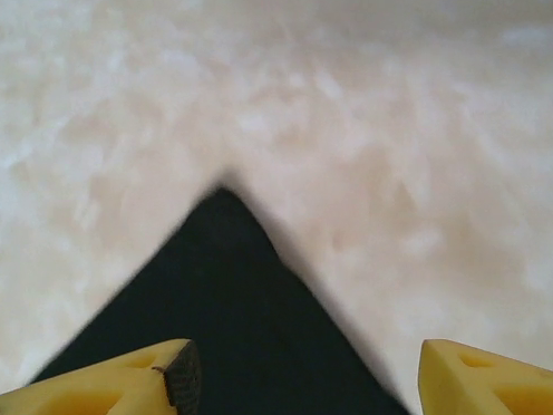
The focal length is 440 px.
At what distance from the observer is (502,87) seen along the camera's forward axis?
17.1 centimetres

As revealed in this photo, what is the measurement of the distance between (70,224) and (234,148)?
9.5 cm

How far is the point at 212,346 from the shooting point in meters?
0.203

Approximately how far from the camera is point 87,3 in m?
0.222

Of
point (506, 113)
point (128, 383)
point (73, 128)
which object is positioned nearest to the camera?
point (128, 383)

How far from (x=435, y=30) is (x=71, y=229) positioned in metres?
0.196

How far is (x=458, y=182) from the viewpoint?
0.579 feet

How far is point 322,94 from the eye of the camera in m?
0.191

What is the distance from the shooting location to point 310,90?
19.3 centimetres

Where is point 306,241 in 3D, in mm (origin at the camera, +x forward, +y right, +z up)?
(195, 13, -15)

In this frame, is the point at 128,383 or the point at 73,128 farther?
the point at 73,128

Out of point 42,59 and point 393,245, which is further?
point 42,59

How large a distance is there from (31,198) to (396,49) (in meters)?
0.195

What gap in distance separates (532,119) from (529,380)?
0.435ft

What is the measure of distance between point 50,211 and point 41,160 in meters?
0.027

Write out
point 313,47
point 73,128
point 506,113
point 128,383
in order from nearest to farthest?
point 128,383 < point 506,113 < point 313,47 < point 73,128

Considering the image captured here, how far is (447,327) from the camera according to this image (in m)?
0.179

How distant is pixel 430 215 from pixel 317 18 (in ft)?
0.327

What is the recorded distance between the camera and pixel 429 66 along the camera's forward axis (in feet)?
0.586

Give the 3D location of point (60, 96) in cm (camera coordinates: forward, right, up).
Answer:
(22.8, -10.9, 5.7)

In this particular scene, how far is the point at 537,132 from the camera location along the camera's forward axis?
0.168 m

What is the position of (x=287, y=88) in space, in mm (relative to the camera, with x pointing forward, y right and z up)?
(195, 5, 53)

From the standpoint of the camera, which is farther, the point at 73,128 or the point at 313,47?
the point at 73,128
